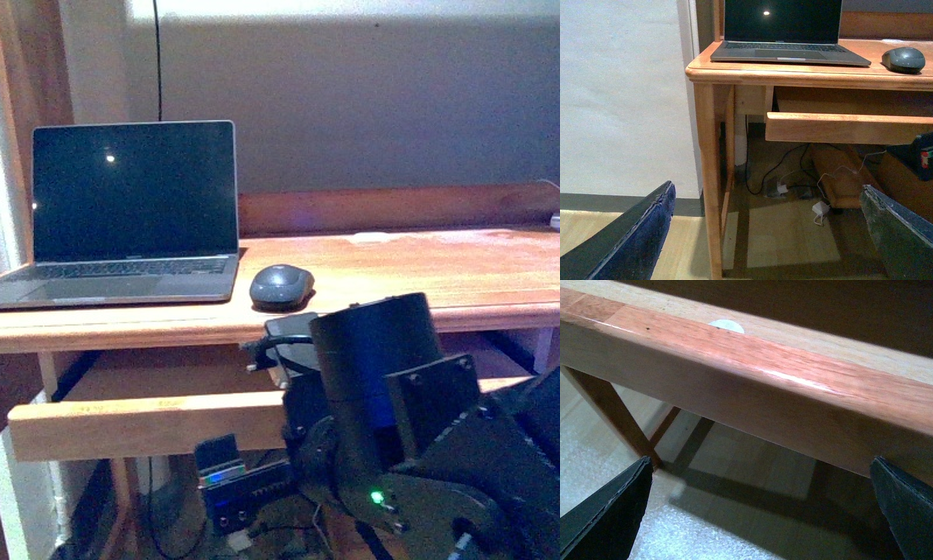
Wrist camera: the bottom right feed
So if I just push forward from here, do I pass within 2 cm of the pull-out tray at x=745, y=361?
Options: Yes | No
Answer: No
